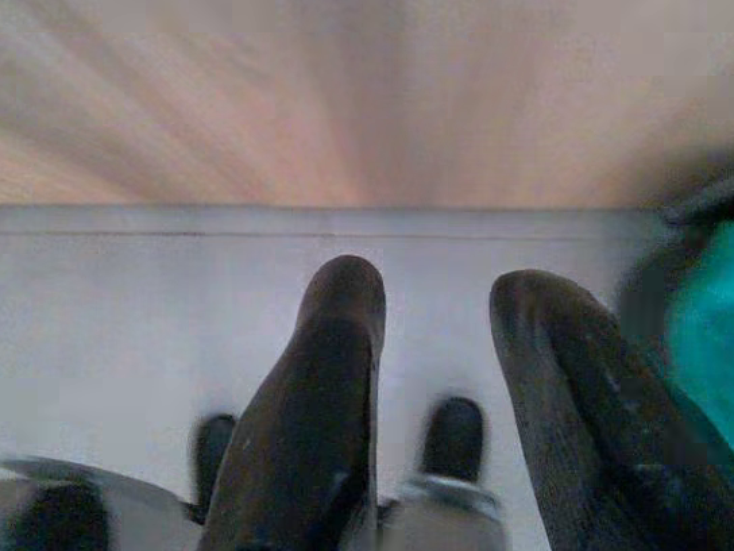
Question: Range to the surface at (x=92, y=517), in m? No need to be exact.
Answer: 0.32m.

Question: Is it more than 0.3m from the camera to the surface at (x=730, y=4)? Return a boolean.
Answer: False

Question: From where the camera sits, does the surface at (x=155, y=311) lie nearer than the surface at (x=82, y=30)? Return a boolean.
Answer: False

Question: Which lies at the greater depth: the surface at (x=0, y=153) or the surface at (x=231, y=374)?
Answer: The surface at (x=231, y=374).

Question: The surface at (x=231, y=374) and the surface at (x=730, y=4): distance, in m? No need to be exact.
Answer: 0.60m.

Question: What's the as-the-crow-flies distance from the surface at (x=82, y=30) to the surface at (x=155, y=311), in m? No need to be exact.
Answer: 0.48m.

